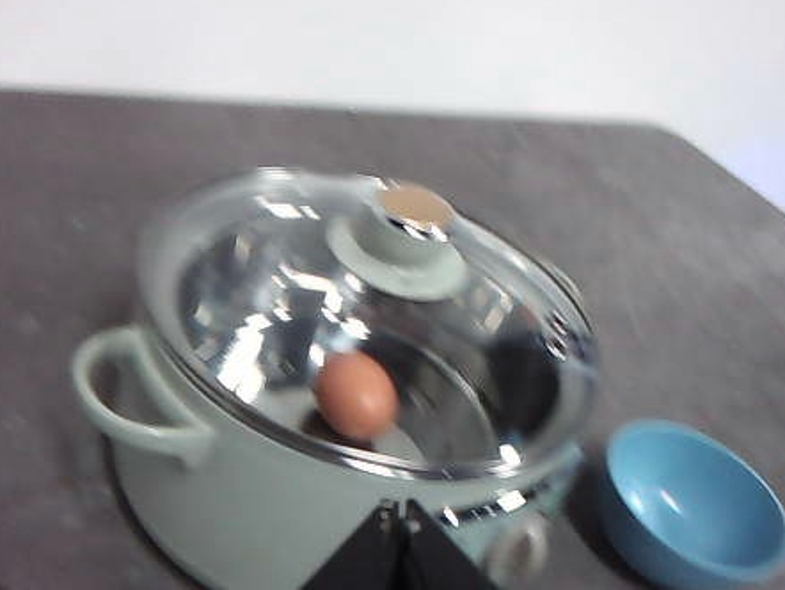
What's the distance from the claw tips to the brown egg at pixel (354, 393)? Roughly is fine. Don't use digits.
three hundred four millimetres
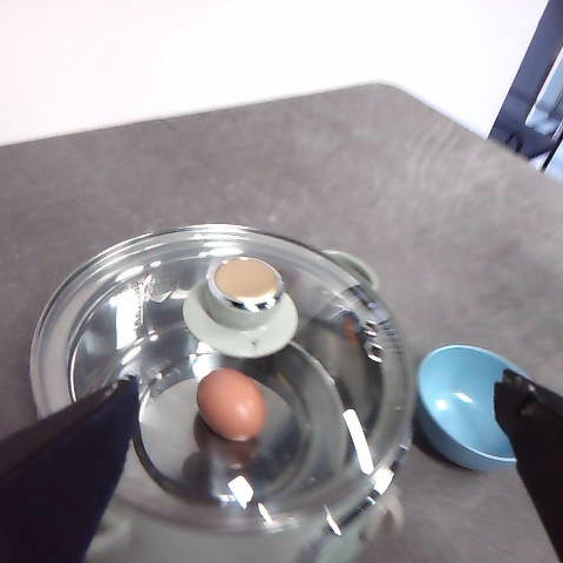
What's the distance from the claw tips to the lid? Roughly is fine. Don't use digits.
one hundred eighty-nine millimetres
